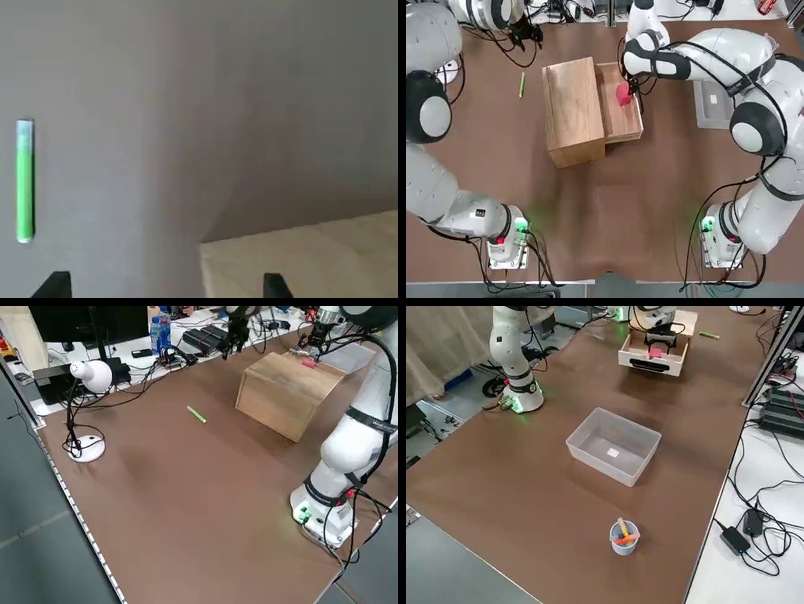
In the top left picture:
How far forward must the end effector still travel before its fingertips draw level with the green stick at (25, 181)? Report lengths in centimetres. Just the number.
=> 20.9
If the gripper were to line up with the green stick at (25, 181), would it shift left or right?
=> left
